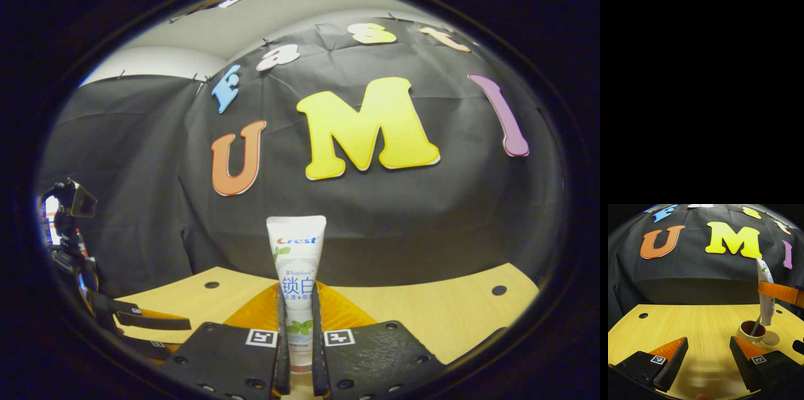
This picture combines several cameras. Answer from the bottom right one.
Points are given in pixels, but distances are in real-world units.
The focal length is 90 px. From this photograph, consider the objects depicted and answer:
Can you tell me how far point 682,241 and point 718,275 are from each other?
0.315 meters

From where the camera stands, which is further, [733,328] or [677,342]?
[733,328]

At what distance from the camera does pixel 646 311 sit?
1.382ft

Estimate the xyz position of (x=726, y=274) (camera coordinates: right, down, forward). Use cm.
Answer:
(11.7, -18.1, 46.4)

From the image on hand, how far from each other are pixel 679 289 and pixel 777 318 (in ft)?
2.040

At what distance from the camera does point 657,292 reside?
1.590ft

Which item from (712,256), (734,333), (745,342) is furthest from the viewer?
(712,256)

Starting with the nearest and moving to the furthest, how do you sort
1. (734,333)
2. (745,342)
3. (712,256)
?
1. (745,342)
2. (734,333)
3. (712,256)

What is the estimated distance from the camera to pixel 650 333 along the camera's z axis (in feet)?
0.887

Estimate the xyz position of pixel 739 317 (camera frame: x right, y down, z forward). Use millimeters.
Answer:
(169, 91, 414)

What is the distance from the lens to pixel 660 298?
506mm

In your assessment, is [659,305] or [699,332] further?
[659,305]

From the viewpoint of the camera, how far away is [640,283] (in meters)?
0.440

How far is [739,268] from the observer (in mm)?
452

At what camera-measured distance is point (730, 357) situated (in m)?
0.197

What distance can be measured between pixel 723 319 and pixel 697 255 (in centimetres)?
40.4

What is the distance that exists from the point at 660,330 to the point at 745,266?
57.9cm

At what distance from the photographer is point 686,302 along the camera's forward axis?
0.531 meters

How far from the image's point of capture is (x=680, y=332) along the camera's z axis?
298 millimetres

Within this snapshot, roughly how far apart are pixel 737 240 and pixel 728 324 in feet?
1.766

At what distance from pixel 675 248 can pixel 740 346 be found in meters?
0.543

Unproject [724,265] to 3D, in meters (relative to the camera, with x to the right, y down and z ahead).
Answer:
(0.101, -0.234, 0.442)

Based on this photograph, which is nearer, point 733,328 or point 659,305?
point 733,328
